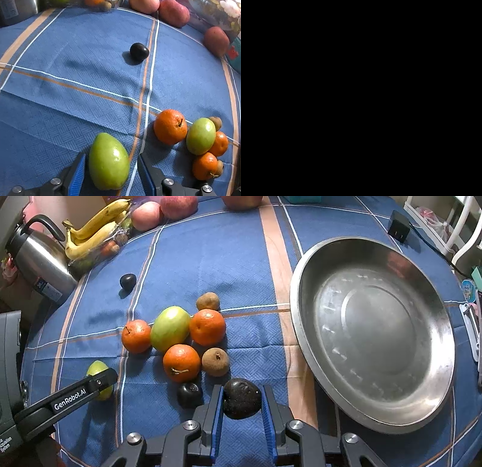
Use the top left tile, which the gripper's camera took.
Could you tell me how far apart the green fruit at (108,164) and the spot at (24,163) really are? approx. 9.6 centimeters
How much extra depth does the green fruit at (108,164) have over the spot at (186,192)? approx. 3.3 centimeters
how far between the spot at (18,163) and the spot at (104,112) approx. 11.6 centimeters
Need depth of the spot at (72,124) from the camera. approx. 13.6 centimeters
Any idea how far the spot at (101,72) is from the spot at (72,124)? approx. 7.5 centimeters
